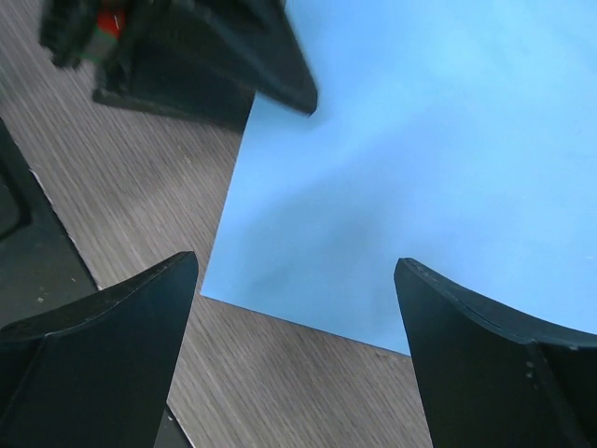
### What's the camera's distance to the surface at x=551, y=413? Reply in plain English.
0.062 metres from the camera.

### Would the surface at x=4, y=319 be more than 0.4 metres from the camera in this shot?
Nope

### From where this photo was taken, how far away is the surface at x=249, y=60? Reply in plain English.
Looks like 0.137 metres.

### From this vantage point, how far off is the surface at x=330, y=15? Reply in plain English.
Maybe 0.215 metres.

### Taking depth into account, what's the distance between the surface at x=249, y=60 and the surface at x=551, y=413? Reply in plain English.
Just about 0.135 metres.

### Looking at this photo, what's the depth of the surface at x=299, y=402? Reply in plain English.
I'd estimate 0.199 metres.

### Can you tell how far the surface at x=100, y=286 is from the camera? Reply in plain English.
Around 0.209 metres.

